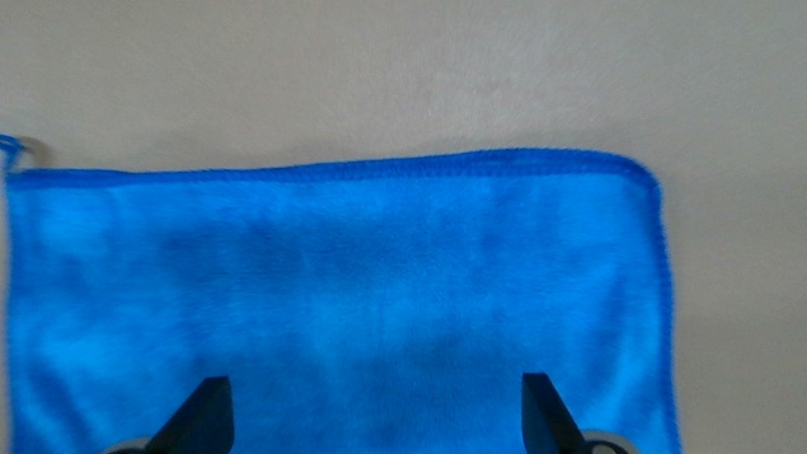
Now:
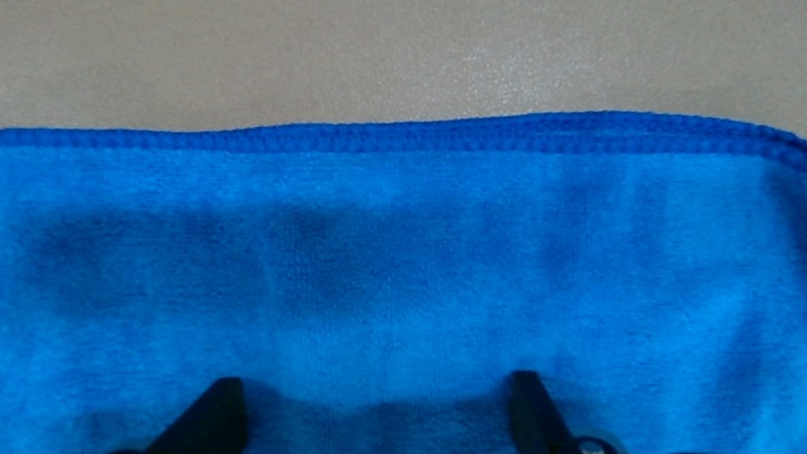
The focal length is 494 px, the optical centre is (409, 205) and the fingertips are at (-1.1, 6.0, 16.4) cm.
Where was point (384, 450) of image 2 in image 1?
[382, 370]
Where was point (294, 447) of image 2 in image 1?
[323, 368]
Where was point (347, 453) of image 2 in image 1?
[358, 371]
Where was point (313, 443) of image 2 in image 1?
[335, 365]
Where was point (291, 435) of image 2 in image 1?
[321, 361]
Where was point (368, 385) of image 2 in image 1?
[371, 328]
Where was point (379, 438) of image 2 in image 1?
[379, 362]
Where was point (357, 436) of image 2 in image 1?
[364, 360]
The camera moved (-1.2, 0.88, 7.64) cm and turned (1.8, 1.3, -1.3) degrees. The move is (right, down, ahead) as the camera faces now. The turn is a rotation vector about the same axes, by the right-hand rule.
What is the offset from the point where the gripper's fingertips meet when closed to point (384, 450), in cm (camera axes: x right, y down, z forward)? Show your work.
Match in image 1: (382, 370)
Lens distortion: small
Without the rotation = (382, 370) rotated by (-1.8, -1.3, 1.3) degrees = (366, 387)
Shift in y = 387 − 450 = -63 px
Pixels from centre = 387 − 205 = 182 px
Depth = (focal length × move down − pixels from centre × move ahead) / shift = (494 × 0.88 − 182 × 7.64) / (-63) = (434.72 − 1390.48) / (-63) = -955.76 / (-63) = 15.2 cm
Right of the camera = (x − centre x) × depth / focal length = (384 − 409) × 15.2 / 494 = -0.8 cm
Down from the camera = (y − centre y) × depth / focal length = (450 − 205) × 15.2 / 494 = 7.5 cm
Offset = (right, down, depth) − fingertips = (-0.8, 7.5, 15.2) − (-1.1, 6.0, 16.4) = (0.3, 1.5, -1.2) cm
Between the fingers? maybe
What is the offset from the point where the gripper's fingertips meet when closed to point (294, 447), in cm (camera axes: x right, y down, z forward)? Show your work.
Match in image 1: (323, 368)
Lens distortion: small
Without the rotation = (323, 368) rotated by (-1.8, -1.3, 1.3) degrees = (306, 384)
Shift in y = 384 − 447 = -63 px
Pixels from centre = 384 − 205 = 179 px
Depth = (focal length × move down − pixels from centre × move ahead) / shift = (494 × 0.88 − 179 × 7.64) / (-63) = (434.72 − 1367.56) / (-63) = -932.84 / (-63) = 14.8 cm
Right of the camera = (x − centre x) × depth / focal length = (294 − 409) × 14.8 / 494 = -3.4 cm
Down from the camera = (y − centre y) × depth / focal length = (447 − 205) × 14.8 / 494 = 7.3 cm
Offset = (right, down, depth) − fingertips = (-3.4, 7.3, 14.8) − (-1.1, 6.0, 16.4) = (-2.3, 1.3, -1.6) cm
Between the fingers? maybe
